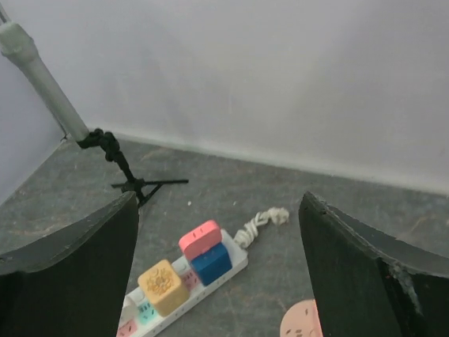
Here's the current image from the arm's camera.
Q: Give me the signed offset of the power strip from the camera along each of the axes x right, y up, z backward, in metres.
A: (-0.123, -0.264, -0.532)
